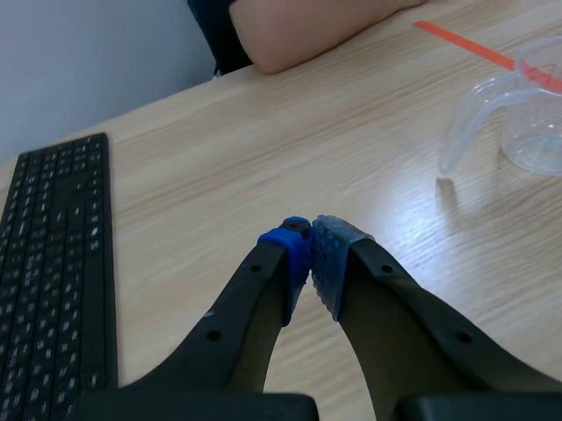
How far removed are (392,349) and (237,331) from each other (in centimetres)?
3.5

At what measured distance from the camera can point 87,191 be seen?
1.230 feet

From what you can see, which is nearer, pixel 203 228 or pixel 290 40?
pixel 203 228

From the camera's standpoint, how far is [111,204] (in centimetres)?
37.4

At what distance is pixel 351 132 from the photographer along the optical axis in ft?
1.270

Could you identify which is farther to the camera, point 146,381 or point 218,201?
point 218,201

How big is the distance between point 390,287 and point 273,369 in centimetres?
18.9

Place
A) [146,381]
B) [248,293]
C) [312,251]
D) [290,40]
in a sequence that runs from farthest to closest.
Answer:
[290,40] → [312,251] → [248,293] → [146,381]

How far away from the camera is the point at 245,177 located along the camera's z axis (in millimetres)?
370

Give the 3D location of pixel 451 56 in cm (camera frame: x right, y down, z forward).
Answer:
(22.1, -21.3, 45.1)

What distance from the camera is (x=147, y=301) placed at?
0.290 m

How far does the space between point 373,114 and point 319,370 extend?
29.2 cm

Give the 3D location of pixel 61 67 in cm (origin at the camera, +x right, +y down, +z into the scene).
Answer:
(-35.0, -23.8, 53.8)

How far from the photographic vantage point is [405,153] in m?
0.353

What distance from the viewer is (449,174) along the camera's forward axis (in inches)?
12.79

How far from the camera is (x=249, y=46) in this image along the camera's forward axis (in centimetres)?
48.1

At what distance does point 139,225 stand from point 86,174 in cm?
11.0

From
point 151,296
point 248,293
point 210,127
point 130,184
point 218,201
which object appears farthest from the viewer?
point 210,127

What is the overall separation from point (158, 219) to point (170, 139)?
0.133 meters

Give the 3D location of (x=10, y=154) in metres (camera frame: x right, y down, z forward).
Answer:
(-0.424, -0.098, 0.529)

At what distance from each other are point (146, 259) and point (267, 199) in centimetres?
12.7

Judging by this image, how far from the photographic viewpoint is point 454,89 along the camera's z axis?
0.407 meters

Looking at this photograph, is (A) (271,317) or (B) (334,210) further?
(B) (334,210)
